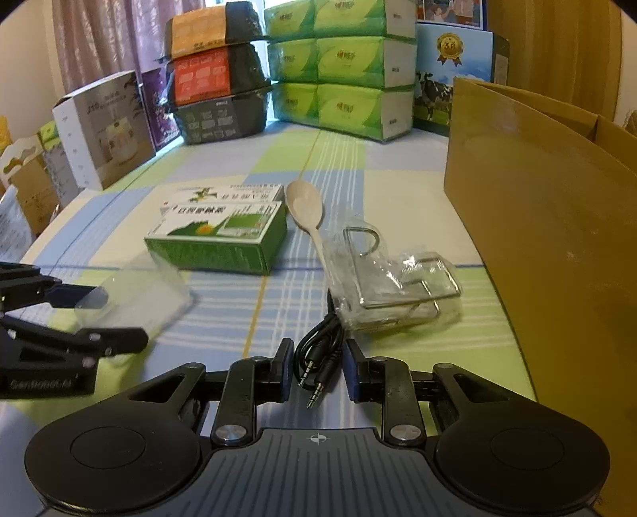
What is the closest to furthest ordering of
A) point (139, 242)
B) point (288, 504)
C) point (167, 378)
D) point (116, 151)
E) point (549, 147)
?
1. point (288, 504)
2. point (167, 378)
3. point (549, 147)
4. point (139, 242)
5. point (116, 151)

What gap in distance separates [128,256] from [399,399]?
0.290 metres

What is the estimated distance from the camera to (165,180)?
38.4 centimetres

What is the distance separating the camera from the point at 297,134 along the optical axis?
0.469 metres

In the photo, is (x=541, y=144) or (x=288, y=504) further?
(x=541, y=144)

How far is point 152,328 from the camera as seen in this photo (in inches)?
7.55

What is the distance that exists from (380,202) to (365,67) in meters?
0.227

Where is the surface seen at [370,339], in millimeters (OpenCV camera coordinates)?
(32, 39, 177)

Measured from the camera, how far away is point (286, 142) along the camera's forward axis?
441 mm

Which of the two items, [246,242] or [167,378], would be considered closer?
[167,378]

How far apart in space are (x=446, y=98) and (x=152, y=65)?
1.424 metres

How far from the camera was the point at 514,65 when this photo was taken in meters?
0.411

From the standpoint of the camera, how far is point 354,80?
0.370 meters

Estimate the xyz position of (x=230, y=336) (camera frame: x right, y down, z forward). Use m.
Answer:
(-0.057, 0.040, 0.186)

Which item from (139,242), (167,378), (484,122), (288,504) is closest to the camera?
(288,504)

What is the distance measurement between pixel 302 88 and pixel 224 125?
15.1 centimetres

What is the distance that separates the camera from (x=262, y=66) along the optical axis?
1.412 feet

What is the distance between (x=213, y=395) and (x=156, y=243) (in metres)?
0.184

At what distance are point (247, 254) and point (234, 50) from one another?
1.294ft

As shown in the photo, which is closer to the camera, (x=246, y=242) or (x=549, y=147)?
(x=549, y=147)

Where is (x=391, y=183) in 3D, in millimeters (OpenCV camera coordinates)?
(83, -104, 318)

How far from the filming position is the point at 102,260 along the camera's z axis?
25.9 centimetres

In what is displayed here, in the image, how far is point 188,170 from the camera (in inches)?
15.72
